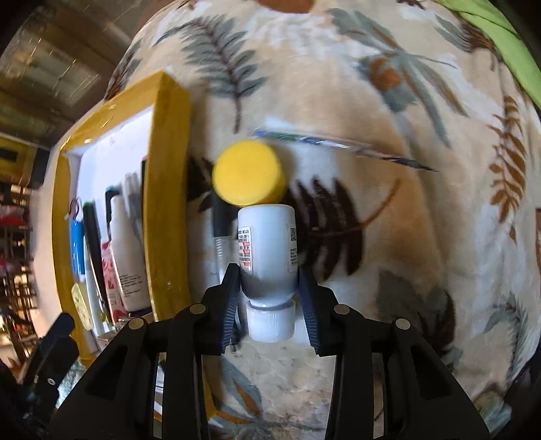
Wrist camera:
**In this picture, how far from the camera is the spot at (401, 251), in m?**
About 0.113 m

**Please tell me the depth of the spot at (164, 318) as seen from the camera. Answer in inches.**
About 4.4 in

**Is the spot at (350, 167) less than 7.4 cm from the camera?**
No

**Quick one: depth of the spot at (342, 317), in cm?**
About 7.0 cm

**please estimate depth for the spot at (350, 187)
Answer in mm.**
About 123 mm

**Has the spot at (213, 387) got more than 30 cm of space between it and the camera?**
No

